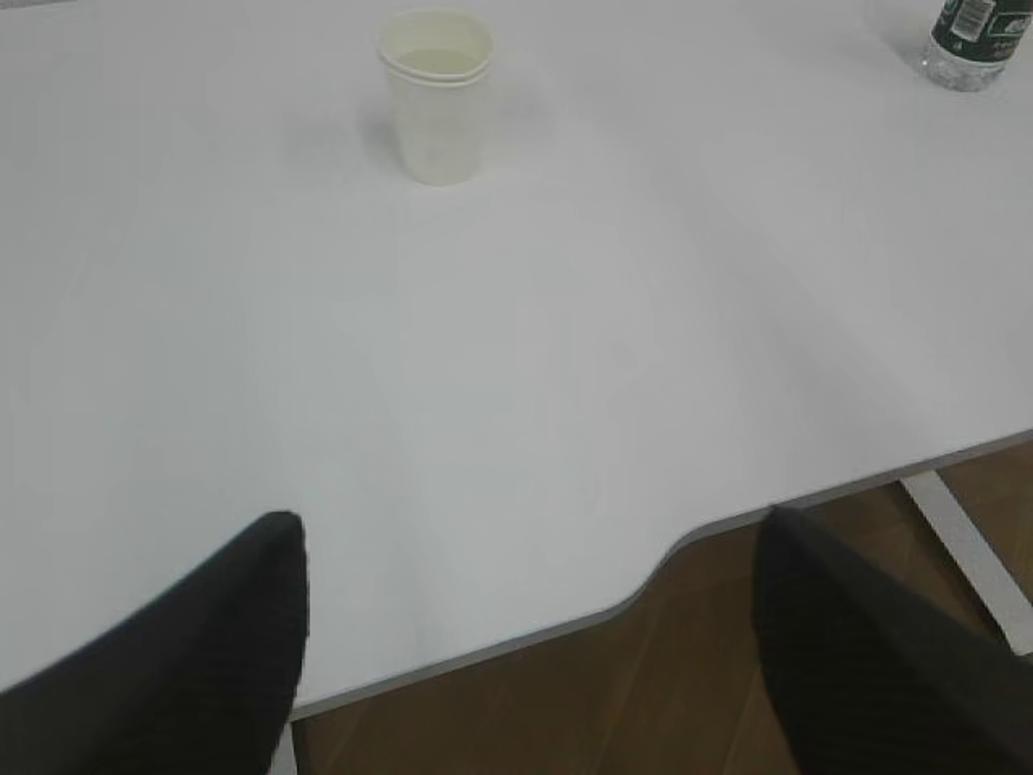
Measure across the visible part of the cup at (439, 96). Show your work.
True size ≈ 5.7 cm
Edges: (391, 96), (485, 96)
Apparent size = 485 - 391 = 94 px
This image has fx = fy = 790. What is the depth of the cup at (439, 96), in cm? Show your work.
Distance from the camera = focal length * true size / apparent size = 790 * 5.7 / 94 = 47.9 cm
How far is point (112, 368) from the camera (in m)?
0.430
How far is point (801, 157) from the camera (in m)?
0.566
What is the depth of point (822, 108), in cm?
60.3
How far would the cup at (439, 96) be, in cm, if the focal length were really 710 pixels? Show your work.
Distance from the camera = focal length * true size / apparent size = 710 * 5.7 / 94 = 43.1 cm
